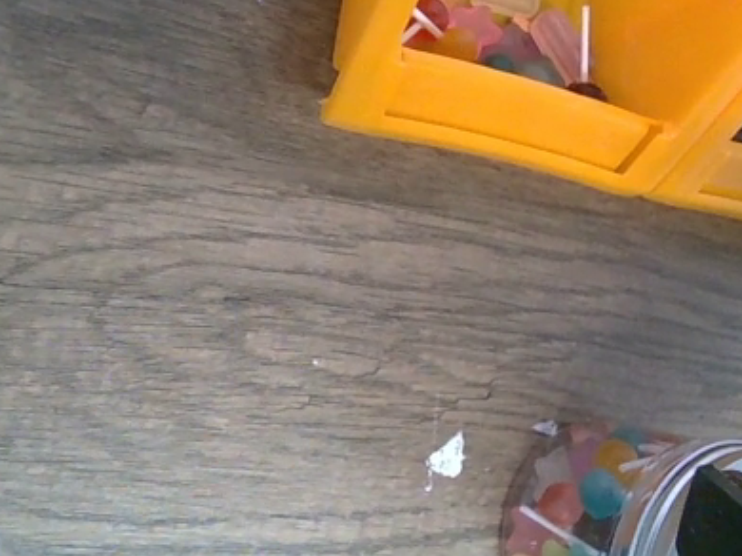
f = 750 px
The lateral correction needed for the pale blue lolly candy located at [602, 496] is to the right.
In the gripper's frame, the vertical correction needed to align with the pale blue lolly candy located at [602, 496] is 100mm down.
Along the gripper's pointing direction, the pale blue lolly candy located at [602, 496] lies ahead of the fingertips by 109mm.
